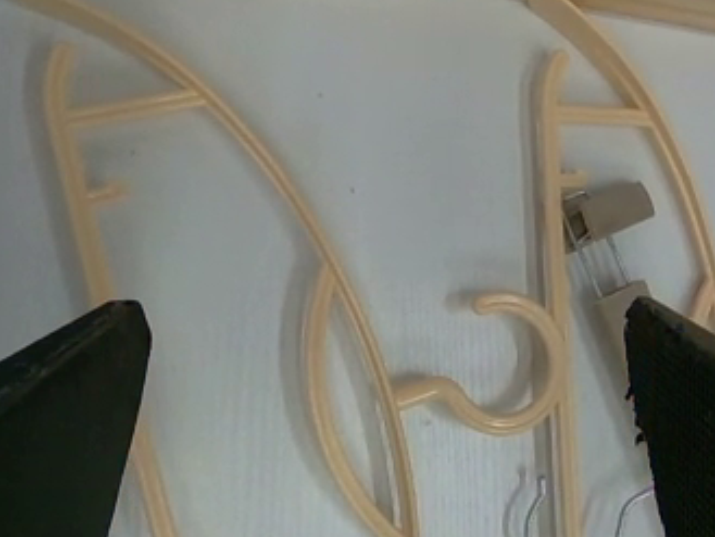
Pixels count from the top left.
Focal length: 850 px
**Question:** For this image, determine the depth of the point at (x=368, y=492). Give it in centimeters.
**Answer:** 39.0 cm.

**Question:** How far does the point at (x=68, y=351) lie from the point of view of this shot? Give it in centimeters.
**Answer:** 11.8 cm.

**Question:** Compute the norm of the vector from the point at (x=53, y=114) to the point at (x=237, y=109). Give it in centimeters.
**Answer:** 7.9 cm.

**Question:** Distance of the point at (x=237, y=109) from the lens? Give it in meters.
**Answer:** 0.382 m.

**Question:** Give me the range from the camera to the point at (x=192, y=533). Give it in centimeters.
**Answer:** 36.7 cm.

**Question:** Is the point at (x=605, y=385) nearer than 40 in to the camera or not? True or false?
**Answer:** True.

